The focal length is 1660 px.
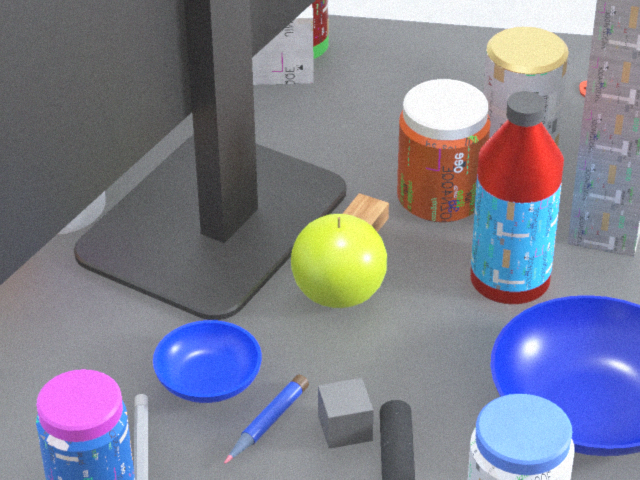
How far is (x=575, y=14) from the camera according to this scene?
327.8 centimetres

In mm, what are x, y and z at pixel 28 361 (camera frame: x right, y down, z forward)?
(-239, 100, 1361)

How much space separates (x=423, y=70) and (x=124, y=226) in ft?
1.231

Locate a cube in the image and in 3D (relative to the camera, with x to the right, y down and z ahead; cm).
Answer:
[345, 413], at (1.9, 13.2, 126.6)

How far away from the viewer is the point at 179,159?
1.547 meters

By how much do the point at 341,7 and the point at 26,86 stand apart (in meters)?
2.182

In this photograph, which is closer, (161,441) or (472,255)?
(161,441)

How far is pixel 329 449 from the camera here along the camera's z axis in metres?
1.286

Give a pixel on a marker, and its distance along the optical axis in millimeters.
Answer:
[269, 415], 1296 millimeters

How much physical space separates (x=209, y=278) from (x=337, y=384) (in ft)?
0.617

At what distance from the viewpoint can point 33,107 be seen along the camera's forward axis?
1.181 m

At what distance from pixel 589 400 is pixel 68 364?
0.422m

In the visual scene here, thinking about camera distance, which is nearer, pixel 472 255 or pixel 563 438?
pixel 563 438

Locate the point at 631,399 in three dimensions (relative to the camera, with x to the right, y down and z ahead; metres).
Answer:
(0.247, 0.127, 1.318)

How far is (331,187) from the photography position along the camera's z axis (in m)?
1.514

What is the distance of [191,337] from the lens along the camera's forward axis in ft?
4.468

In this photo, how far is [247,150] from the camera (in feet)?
4.705

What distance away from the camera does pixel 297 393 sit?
1.319 m

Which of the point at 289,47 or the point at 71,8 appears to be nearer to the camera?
the point at 71,8
